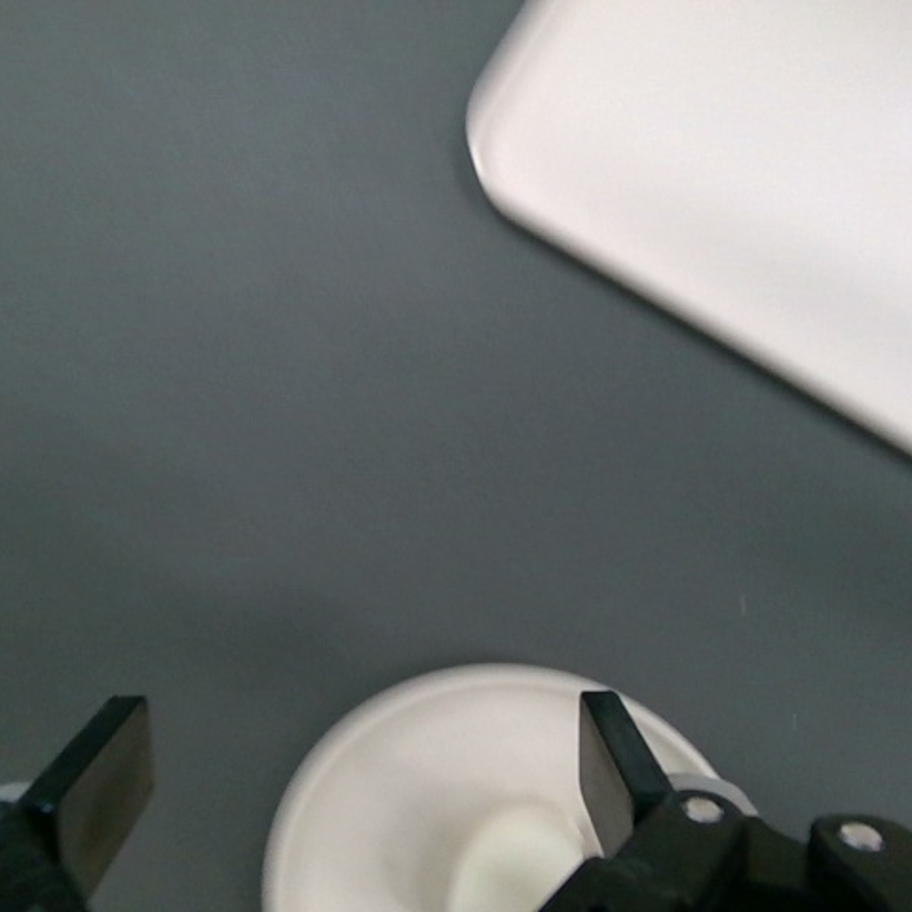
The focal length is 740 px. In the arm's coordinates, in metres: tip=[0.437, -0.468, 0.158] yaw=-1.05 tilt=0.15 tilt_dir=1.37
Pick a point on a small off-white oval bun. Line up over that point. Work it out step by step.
Small off-white oval bun: pixel (515, 855)
Where the gripper would land: (432, 610)
Offset right in the image ~ 0.034 m
Offset up in the image ~ -0.102 m
Image right, in the arm's axes = (cos(yaw), sin(yaw)) = (cos(-1.05), sin(-1.05)) = (0.498, -0.867)
Image up, in the arm's axes = (-sin(yaw), cos(yaw)) = (0.867, 0.498)
Move = offset right * image right + offset up * image up = 0.034 * (0.498, -0.867) + (-0.102) * (0.867, 0.498) = (-0.072, -0.080) m
Target = tip + move = (0.437, -0.468) + (-0.072, -0.080) = (0.365, -0.548) m
Length of the move = sqrt((-0.072)**2 + (-0.080)**2) = 0.108 m
Lined up already (within 0.02 m)? 0.108 >= 0.02, so no
